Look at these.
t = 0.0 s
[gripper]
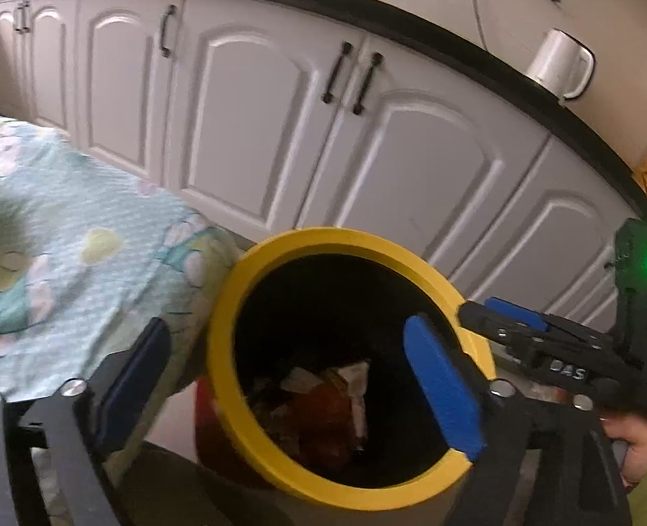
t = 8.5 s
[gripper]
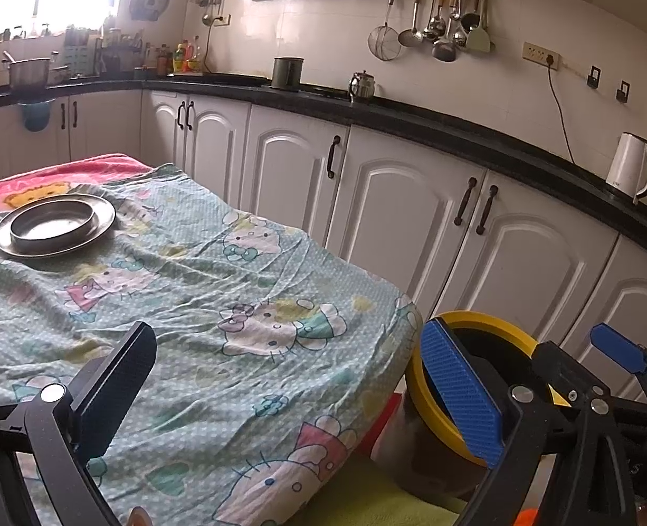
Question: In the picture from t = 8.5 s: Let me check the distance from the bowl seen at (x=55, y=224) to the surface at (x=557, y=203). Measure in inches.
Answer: 39.1

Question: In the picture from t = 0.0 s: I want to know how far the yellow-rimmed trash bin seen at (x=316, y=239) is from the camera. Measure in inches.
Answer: 13.0

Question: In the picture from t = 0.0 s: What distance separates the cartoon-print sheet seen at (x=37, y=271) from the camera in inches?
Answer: 5.5

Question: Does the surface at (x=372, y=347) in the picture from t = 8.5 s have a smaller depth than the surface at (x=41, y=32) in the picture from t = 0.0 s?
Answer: yes

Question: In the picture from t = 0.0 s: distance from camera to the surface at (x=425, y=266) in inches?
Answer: 14.0

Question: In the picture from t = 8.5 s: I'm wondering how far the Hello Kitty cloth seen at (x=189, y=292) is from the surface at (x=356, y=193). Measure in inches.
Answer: 26.8

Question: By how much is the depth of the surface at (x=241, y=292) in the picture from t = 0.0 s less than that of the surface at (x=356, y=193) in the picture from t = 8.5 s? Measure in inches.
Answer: 26.1

